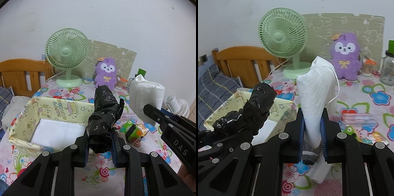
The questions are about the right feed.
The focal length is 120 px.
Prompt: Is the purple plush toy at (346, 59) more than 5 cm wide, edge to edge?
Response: yes

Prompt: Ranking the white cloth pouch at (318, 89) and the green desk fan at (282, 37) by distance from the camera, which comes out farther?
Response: green desk fan

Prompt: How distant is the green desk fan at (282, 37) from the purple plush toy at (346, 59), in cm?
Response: 27.3

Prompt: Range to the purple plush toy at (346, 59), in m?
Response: 0.504

